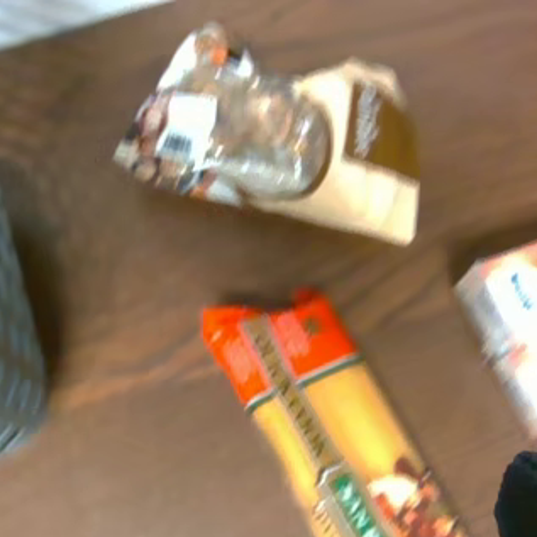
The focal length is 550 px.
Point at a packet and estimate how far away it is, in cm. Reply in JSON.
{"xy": [390, 534], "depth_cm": 29.0}
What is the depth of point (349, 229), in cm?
39.9
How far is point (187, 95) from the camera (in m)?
0.415
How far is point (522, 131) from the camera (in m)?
0.409
